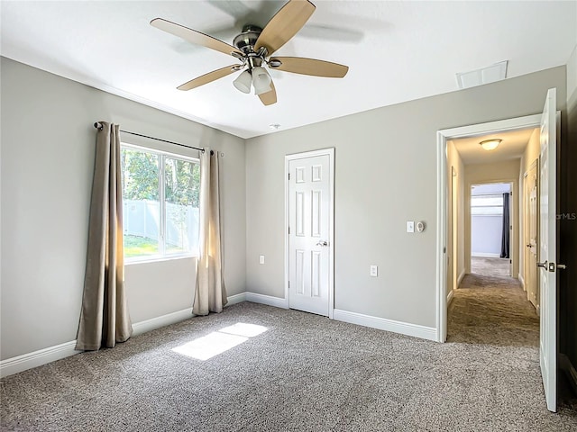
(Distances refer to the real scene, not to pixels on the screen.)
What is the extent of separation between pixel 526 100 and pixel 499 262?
783cm

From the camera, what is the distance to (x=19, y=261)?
2.48m

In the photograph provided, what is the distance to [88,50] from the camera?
7.63ft

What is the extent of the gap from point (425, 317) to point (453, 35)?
2590 millimetres

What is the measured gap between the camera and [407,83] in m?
2.86

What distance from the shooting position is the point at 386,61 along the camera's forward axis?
2.47m

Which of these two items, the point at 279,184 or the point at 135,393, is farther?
the point at 279,184

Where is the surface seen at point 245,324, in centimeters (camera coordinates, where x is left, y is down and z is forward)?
(51, 130, 362)

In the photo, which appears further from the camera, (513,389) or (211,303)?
(211,303)

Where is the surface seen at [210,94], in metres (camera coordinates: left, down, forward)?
(0.81, -1.26, 3.14)

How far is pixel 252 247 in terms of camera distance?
15.5 ft

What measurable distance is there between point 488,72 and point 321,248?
2.53 m

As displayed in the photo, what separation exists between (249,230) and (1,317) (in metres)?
2.94

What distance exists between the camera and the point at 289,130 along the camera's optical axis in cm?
430

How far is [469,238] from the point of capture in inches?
281

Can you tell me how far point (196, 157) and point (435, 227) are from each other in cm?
301

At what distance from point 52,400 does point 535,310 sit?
540 centimetres

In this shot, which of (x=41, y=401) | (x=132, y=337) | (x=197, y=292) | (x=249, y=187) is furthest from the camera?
(x=249, y=187)

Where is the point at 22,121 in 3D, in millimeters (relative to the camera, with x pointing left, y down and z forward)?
(2205, -790, 2508)

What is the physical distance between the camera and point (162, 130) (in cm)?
358

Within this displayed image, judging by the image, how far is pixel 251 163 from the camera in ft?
15.5

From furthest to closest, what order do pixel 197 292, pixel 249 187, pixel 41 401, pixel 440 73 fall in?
1. pixel 249 187
2. pixel 197 292
3. pixel 440 73
4. pixel 41 401

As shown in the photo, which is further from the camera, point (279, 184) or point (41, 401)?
point (279, 184)
